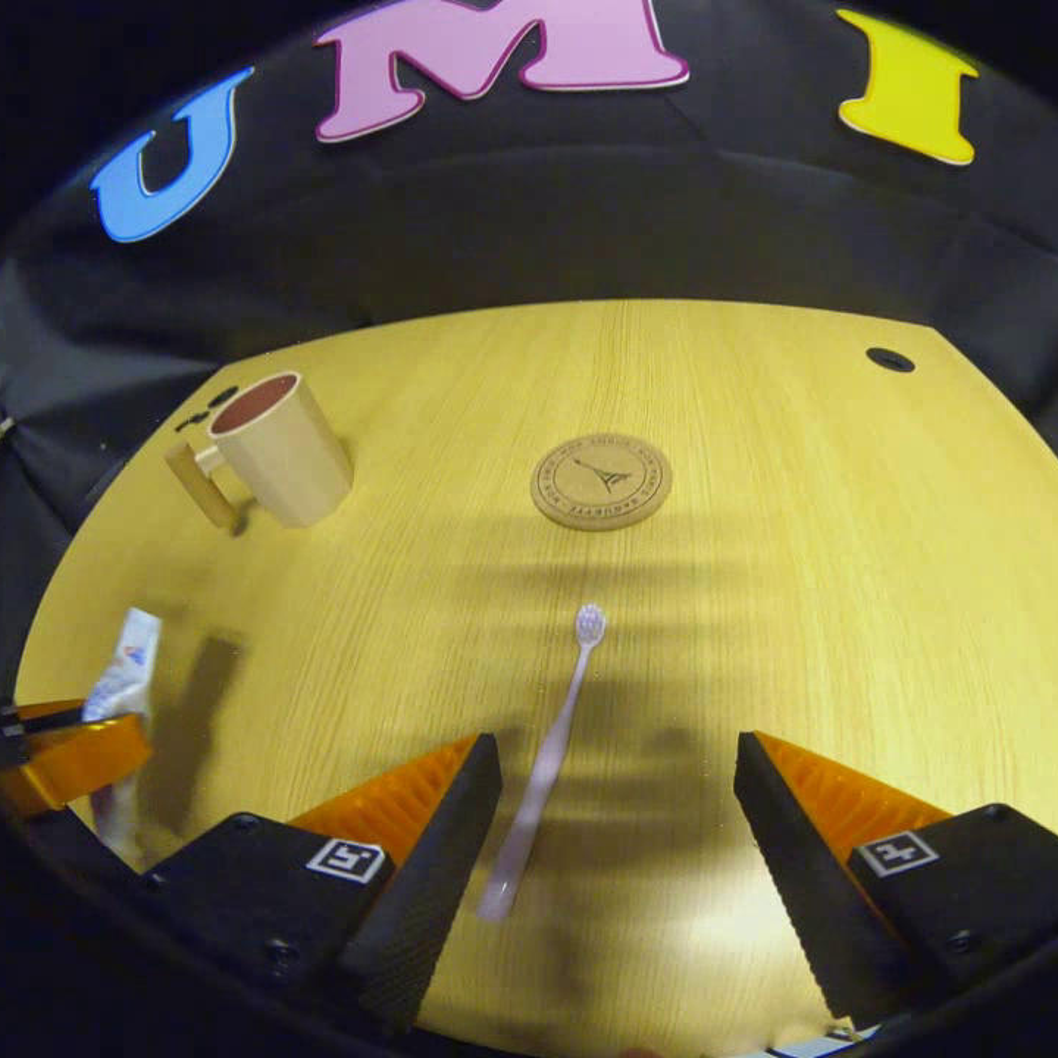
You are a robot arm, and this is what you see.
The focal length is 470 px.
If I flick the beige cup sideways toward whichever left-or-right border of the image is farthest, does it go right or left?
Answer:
Right
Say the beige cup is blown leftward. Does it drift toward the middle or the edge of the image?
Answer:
The edge
